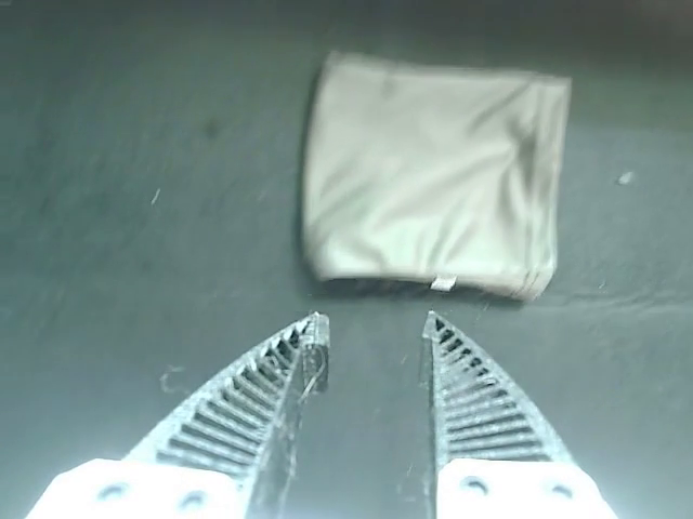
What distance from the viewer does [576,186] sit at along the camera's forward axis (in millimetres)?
379

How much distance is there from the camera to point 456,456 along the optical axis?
84mm

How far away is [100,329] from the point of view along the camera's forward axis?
1.045ft

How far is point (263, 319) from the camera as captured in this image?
332 millimetres

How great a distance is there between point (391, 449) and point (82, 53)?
352 mm

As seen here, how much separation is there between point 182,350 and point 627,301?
0.32 m

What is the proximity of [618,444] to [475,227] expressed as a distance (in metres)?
0.18

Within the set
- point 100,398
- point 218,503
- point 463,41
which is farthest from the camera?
point 463,41

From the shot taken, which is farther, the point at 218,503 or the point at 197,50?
the point at 197,50

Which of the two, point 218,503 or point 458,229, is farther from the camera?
point 458,229

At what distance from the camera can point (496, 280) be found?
0.36m

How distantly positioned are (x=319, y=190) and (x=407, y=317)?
11.0 centimetres

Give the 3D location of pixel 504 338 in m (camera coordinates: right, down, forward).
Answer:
(0.115, 0.061, 0.349)

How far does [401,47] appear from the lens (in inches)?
15.25

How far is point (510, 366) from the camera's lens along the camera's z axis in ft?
1.13

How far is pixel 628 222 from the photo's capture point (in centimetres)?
37.8

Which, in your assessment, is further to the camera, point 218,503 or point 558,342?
point 558,342

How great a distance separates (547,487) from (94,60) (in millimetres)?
391

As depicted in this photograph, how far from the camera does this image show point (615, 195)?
38.1 centimetres

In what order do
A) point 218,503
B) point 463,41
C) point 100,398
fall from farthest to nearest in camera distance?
point 463,41 → point 100,398 → point 218,503

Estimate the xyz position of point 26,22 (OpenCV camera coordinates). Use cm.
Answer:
(-22.8, -16.8, 35.6)

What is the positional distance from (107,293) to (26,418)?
0.09 metres

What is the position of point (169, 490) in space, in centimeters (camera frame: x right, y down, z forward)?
(-2.6, 3.5, 7.4)
